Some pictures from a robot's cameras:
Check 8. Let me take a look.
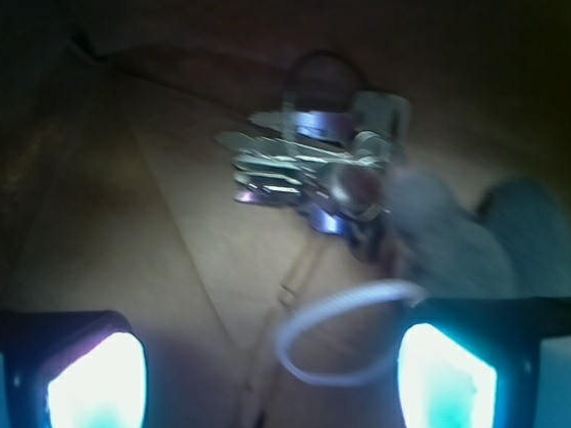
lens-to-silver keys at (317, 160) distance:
11.2 centimetres
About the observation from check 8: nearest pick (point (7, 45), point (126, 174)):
Point (7, 45)
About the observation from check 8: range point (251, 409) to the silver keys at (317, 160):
8.1 centimetres
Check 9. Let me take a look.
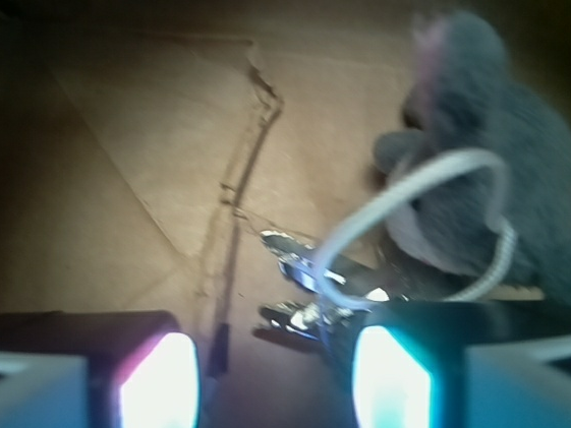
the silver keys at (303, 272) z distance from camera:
9.6 centimetres
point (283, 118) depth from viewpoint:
10.5 centimetres
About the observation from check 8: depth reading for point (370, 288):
11.1 centimetres
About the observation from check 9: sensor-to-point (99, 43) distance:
10.5 centimetres
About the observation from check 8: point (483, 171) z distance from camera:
12.0 centimetres
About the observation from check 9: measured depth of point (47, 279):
8.9 centimetres
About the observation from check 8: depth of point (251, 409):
10.0 centimetres
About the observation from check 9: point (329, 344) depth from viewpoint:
9.2 centimetres
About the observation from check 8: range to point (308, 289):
10.8 centimetres
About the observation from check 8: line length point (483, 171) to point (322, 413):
9.7 centimetres
